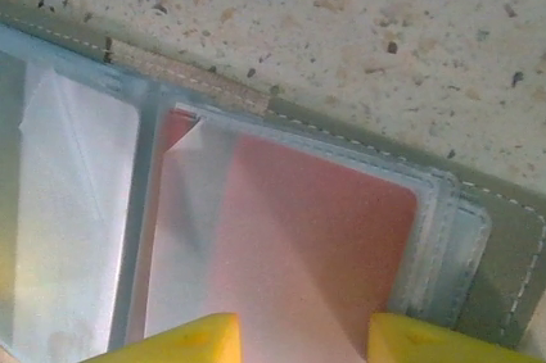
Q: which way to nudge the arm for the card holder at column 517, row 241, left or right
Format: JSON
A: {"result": "right"}
